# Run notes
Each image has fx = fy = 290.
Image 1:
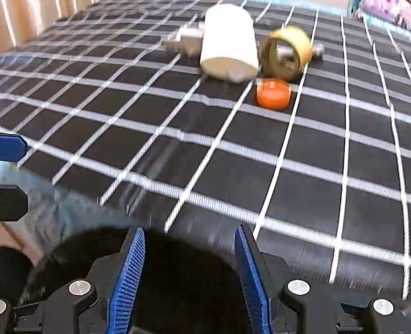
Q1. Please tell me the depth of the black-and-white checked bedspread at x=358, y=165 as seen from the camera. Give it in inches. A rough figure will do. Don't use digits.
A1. Seven inches.

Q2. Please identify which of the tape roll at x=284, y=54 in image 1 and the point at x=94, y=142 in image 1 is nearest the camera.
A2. The point at x=94, y=142 in image 1.

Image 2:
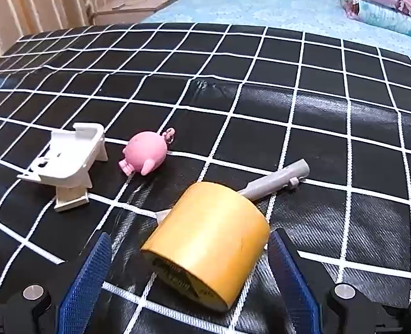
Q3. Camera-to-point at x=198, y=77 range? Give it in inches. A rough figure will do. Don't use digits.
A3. Eleven inches.

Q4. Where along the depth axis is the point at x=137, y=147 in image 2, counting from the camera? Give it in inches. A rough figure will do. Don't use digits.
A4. Seven inches.

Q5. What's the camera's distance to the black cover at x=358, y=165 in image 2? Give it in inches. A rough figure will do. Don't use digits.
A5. Seven inches.

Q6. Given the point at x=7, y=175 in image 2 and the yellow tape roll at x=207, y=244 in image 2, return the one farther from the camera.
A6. The point at x=7, y=175 in image 2.

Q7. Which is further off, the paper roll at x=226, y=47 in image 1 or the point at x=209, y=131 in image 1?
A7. The paper roll at x=226, y=47 in image 1.

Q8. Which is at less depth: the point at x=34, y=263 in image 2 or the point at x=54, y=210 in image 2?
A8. The point at x=34, y=263 in image 2.

